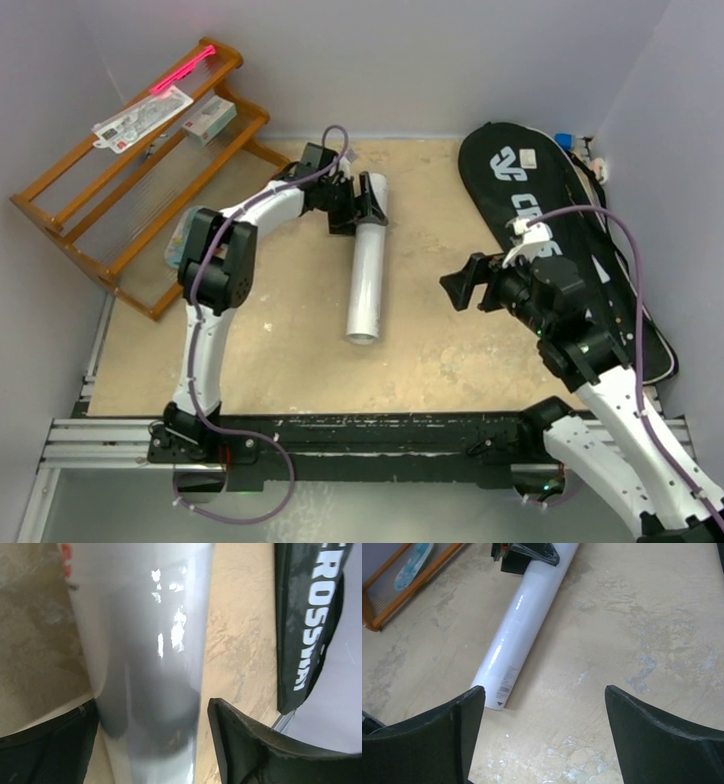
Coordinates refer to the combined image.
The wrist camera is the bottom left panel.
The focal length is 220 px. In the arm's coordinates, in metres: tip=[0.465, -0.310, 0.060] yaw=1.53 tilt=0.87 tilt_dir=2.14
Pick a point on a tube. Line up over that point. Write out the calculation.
Tube: at (146, 643)
Going straight down, the gripper lands at: (159, 701)
Gap right in the picture ≈ -0.022 m
Gap up in the picture ≈ 0.048 m
Picture right, in the arm's axes = (cos(yaw), sin(yaw)) = (cos(1.53), sin(1.53)) = (0.041, 0.999)
Picture up, in the arm's axes = (-sin(yaw), cos(yaw)) = (-0.999, 0.041)
Move = gap right · picture right + gap up · picture up = -0.022 · (0.041, 0.999) + 0.048 · (-0.999, 0.041) = (-0.049, -0.020) m
Target = tip + move = (0.465, -0.310) + (-0.049, -0.020) = (0.416, -0.330) m
Length of the move = √((-0.049)² + (-0.020)²) = 0.053 m
Lined up before moving (within 0.02 m)? 0.053 ≥ 0.02, so no
